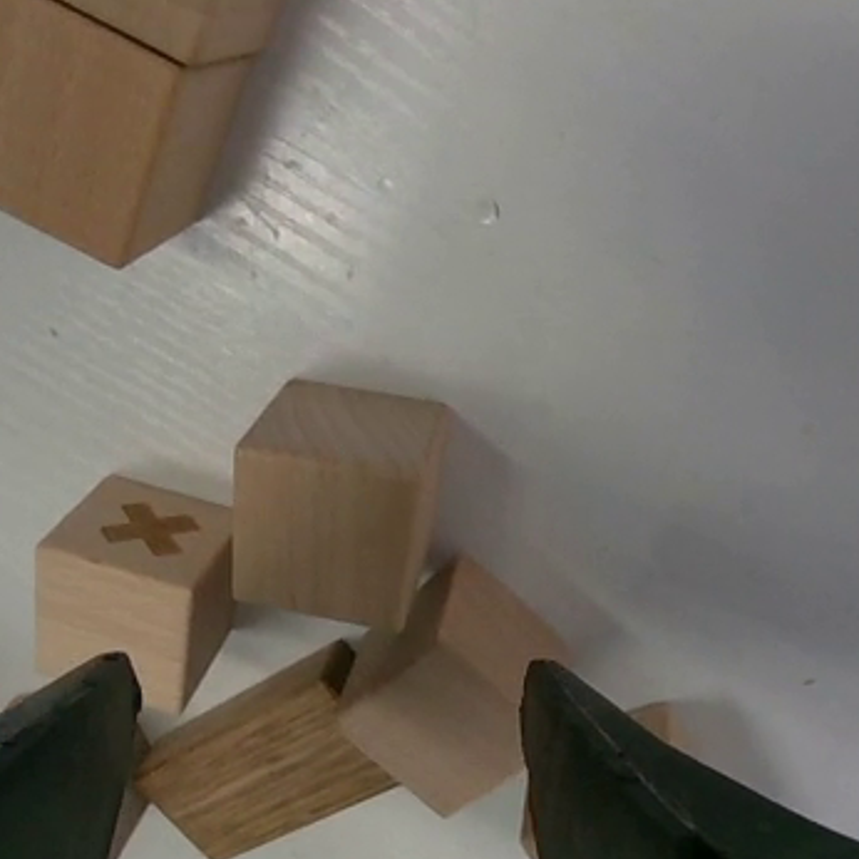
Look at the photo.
[request] If the screen darkens row by row starting at the top, which of the cross located at (145, 525) or the topmost cube located at (199, 16) goes dark first?
[reply] the topmost cube
[request] Suppose a depth sensor's output is colored so far things are bright and near things are dark. Which of the cross located at (145, 525) or the topmost cube located at (199, 16) shows up darker?
[reply] the topmost cube
[request] If the cross located at (145, 525) and the topmost cube located at (199, 16) swapped places, would the cross located at (145, 525) look smaller to the camera afterward?
[reply] no
